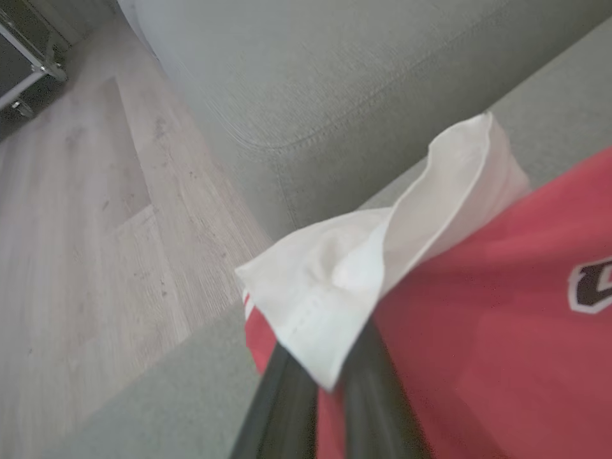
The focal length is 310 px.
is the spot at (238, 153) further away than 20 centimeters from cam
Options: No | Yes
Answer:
Yes
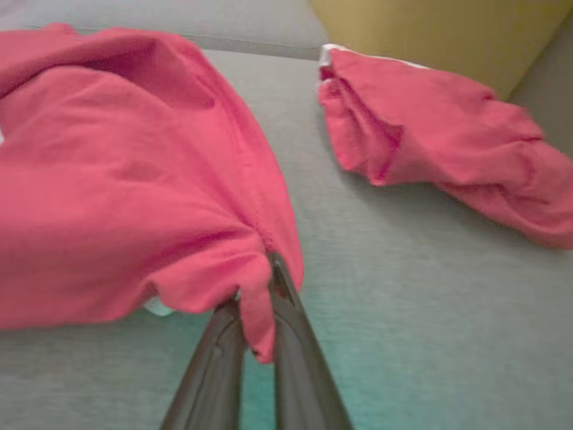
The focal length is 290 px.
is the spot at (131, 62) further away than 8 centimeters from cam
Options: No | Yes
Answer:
Yes
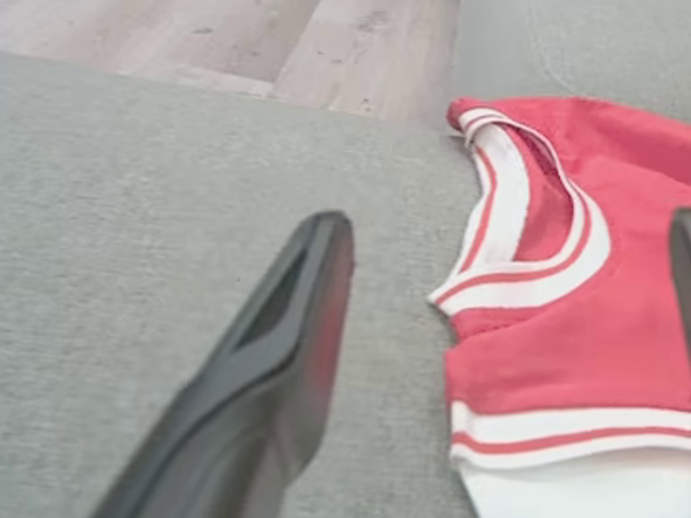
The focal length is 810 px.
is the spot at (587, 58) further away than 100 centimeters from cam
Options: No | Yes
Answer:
No
